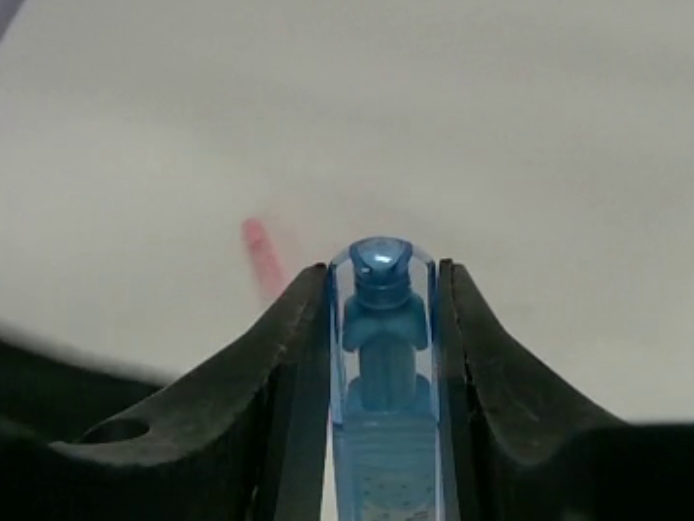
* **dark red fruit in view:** False.
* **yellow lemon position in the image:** No yellow lemon in view.
